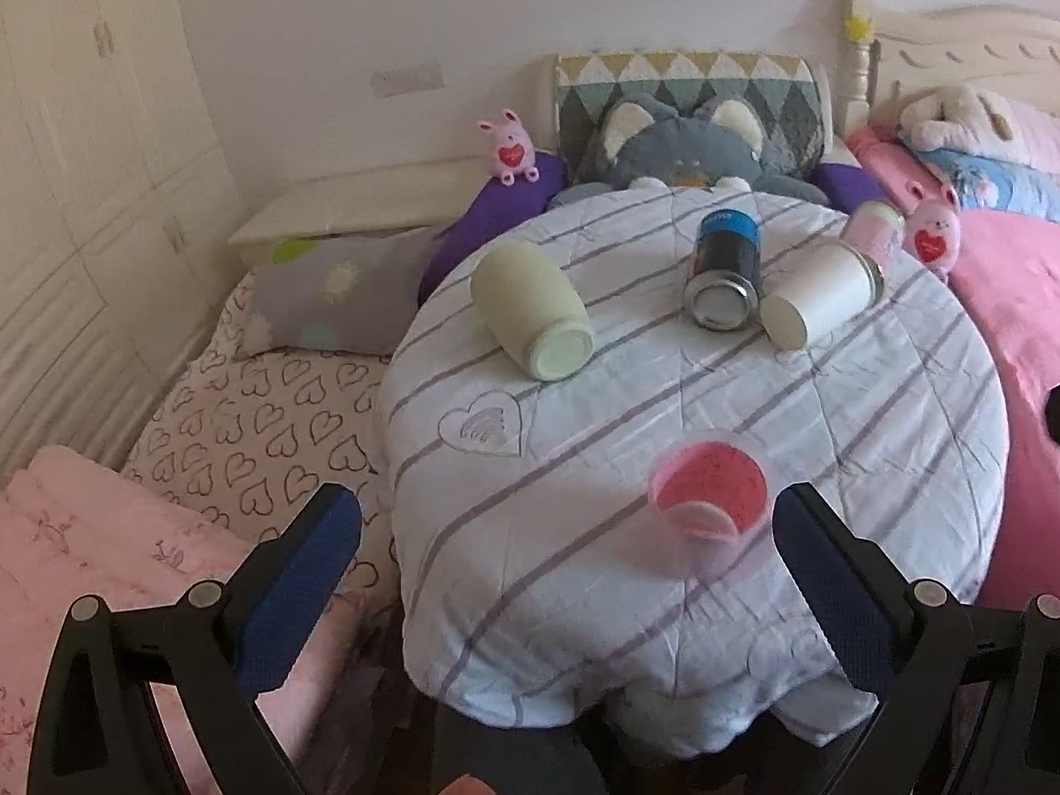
How long is it, the cream jar at pixel (532, 312)? Report lengths in inches.
=> 5.0
Tell me how wide the cream jar at pixel (532, 312) is. Report lengths in inches.
=> 2.9
Between the round table at pixel (883, 427) and the white paper cup at pixel (818, 297), what's the distance? Report lengths in inches.
=> 4.5
Quick check: how far is the pink cup at pixel (711, 492) from the cream jar at pixel (532, 312)? Report lengths in inches.
=> 7.5
